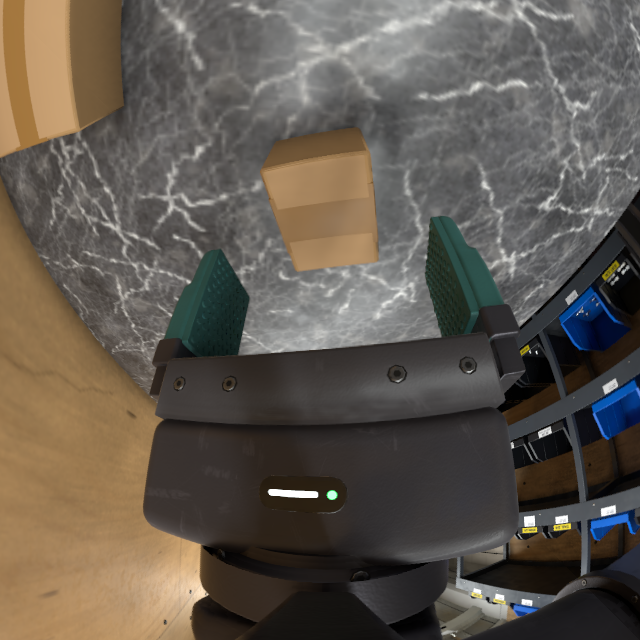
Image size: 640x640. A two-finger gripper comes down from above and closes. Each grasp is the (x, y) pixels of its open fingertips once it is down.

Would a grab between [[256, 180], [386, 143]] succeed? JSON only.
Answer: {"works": true}

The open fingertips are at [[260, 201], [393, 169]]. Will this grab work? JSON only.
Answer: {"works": true}

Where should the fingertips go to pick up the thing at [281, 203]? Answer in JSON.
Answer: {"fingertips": [[268, 204], [387, 187]]}

